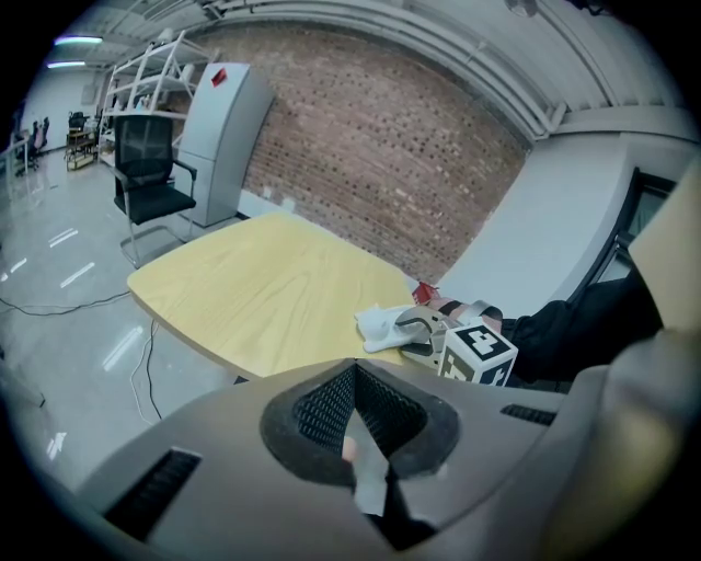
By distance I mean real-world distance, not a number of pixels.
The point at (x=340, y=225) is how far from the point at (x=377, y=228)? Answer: About 0.39m, straight-line.
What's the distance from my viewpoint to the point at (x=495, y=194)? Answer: Estimated at 1.29m.
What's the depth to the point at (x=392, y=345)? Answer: 0.29m, roughly.
